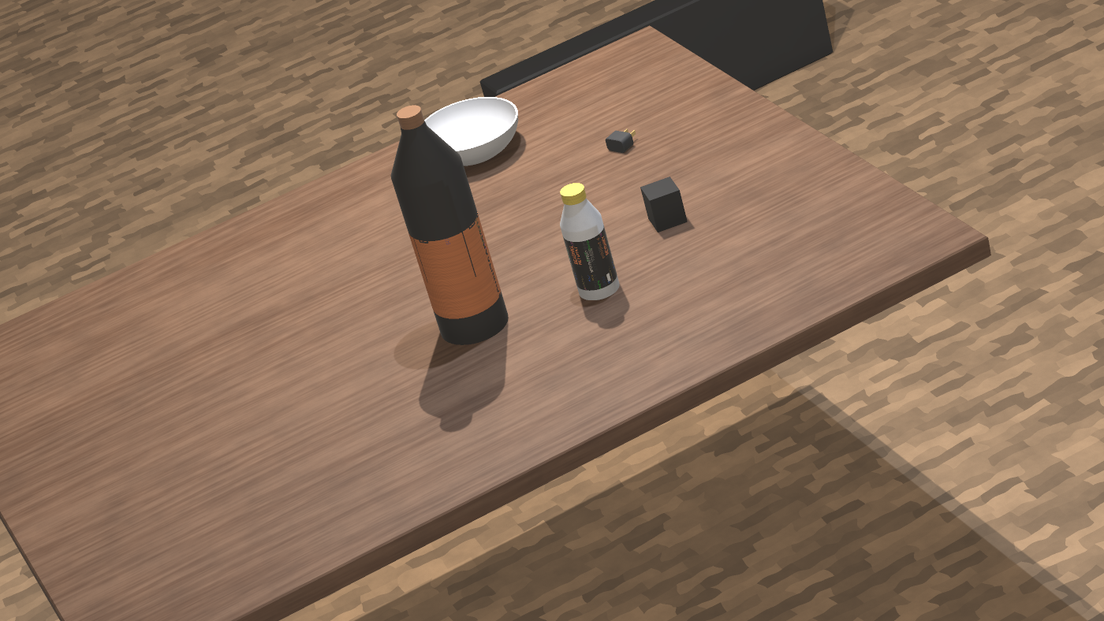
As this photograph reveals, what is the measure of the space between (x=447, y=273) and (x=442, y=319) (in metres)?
0.077

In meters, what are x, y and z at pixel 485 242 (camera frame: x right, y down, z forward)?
(-0.082, -0.084, 3.064)

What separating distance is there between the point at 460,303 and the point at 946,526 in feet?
3.380

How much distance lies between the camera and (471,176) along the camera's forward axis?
3.453 meters

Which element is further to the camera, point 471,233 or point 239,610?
point 471,233

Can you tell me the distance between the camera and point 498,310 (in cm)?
309.7

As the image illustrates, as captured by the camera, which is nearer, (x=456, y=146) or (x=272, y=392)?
(x=272, y=392)

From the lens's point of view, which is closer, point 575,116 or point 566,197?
point 566,197

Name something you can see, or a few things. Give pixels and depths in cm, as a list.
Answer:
- bottle [446,234]: 301.1 cm
- block [663,204]: 319.4 cm

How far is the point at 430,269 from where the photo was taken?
3047 mm

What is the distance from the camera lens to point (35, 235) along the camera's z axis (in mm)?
5230

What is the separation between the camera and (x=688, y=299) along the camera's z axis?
10.054 ft

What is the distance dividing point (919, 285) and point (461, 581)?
1.169 m

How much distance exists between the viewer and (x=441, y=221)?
3.001 meters

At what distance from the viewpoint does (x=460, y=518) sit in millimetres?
2830

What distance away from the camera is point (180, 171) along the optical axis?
17.441 feet

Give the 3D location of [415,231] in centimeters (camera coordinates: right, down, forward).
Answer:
(-16.6, -9.6, 302.2)

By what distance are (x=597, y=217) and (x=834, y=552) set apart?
2.996 ft
